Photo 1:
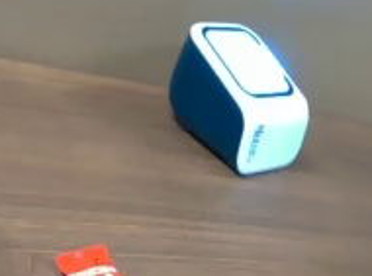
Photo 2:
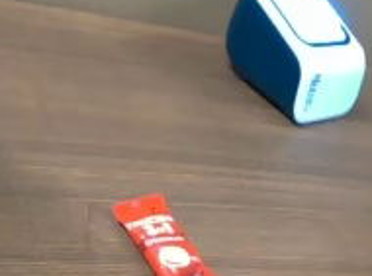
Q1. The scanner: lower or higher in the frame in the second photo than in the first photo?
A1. higher

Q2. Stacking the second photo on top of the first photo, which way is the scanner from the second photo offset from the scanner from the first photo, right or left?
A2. right

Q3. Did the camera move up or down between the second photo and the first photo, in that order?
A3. up

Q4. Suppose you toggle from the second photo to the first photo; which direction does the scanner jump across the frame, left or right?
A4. left

